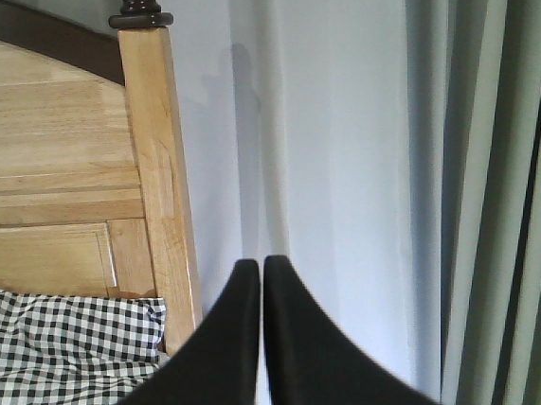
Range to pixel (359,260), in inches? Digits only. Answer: 35.2
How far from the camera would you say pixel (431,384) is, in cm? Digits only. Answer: 111.2
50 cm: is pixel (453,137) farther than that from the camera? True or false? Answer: true
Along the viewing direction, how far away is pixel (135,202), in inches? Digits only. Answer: 29.9
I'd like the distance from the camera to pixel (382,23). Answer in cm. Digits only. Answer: 77.1
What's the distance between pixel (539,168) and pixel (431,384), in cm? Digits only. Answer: 53.5
